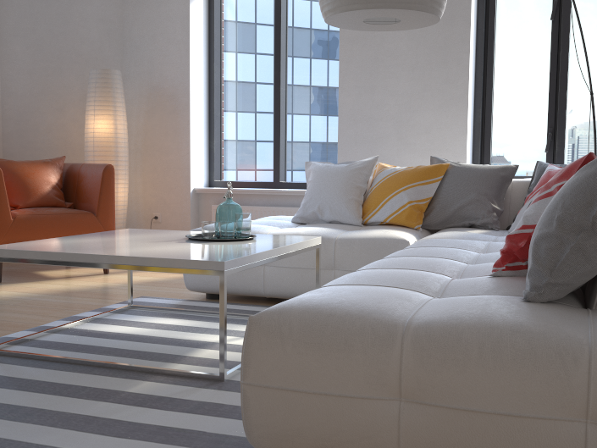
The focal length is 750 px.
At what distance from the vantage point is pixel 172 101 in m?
6.39

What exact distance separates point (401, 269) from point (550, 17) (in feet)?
12.4

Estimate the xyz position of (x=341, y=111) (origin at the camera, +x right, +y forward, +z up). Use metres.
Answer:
(0.34, 5.89, 0.88)

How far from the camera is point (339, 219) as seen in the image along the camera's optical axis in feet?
15.3

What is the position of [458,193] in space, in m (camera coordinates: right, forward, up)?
(0.95, 4.46, 0.18)

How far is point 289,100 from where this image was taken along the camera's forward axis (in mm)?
6522

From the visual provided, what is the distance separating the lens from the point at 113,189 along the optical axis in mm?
5394

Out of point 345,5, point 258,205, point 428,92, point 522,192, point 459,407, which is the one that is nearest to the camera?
point 459,407

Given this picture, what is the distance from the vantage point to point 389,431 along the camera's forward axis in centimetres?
177

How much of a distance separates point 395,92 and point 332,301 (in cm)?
403

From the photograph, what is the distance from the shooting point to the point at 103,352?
3081 millimetres

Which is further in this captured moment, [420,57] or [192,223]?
[192,223]

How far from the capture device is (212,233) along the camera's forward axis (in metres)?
3.38

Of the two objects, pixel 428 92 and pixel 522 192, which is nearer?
pixel 522 192

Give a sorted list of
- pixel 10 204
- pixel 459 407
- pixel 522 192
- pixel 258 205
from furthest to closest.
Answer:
pixel 258 205
pixel 10 204
pixel 522 192
pixel 459 407

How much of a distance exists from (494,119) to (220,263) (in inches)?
153

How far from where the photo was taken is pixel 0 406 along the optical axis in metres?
2.37

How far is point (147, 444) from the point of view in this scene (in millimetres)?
2063

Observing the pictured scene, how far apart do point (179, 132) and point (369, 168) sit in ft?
7.28

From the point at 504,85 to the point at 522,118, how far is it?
301 mm

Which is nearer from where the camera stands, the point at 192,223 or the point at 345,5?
the point at 345,5

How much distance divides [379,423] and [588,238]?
2.33ft

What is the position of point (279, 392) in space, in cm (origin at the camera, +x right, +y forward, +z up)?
(-5, 185, -42)
